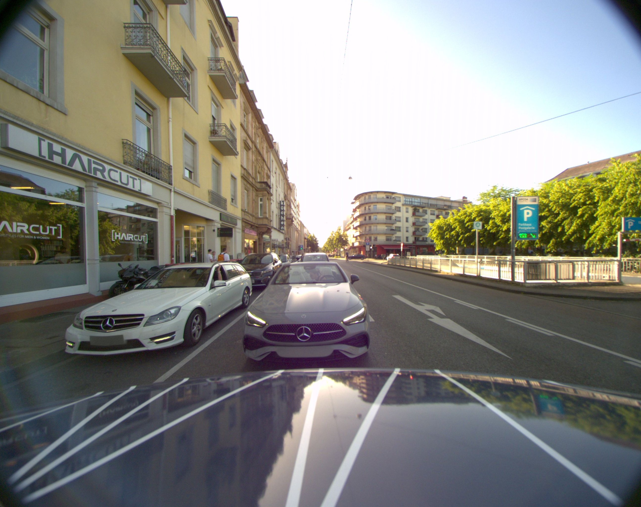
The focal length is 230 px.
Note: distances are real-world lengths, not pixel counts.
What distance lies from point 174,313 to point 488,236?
1260 inches

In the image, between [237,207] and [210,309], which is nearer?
[210,309]

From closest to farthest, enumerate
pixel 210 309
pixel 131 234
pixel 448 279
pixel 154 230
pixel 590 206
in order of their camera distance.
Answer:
pixel 210 309 → pixel 154 230 → pixel 131 234 → pixel 448 279 → pixel 590 206

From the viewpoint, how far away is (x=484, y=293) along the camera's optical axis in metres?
9.40

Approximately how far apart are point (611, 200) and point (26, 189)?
2809 centimetres

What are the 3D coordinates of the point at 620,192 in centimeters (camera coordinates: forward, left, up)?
(1372, -1819, 388)

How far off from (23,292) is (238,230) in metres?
13.5

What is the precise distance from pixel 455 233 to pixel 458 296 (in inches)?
990

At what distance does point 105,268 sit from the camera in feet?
23.8

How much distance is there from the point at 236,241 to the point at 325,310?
16.5 m

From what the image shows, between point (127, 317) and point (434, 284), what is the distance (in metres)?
12.5

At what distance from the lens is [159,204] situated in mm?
9438

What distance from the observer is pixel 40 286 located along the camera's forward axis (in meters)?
5.59

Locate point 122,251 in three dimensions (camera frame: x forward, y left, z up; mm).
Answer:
(11152, 9857, 201)

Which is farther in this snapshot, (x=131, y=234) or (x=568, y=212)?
(x=568, y=212)

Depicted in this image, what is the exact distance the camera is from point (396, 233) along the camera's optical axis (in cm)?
6137

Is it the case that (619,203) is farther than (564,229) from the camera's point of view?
No

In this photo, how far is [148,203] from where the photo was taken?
9062 mm

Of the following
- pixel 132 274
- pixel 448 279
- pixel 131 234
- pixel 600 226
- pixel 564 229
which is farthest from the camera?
pixel 564 229

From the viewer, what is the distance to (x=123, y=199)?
26.1 feet

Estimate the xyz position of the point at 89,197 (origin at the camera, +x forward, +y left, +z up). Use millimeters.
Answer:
(6590, 6805, 1693)

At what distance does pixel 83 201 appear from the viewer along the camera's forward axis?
21.5 feet

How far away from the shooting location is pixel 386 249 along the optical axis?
203 ft
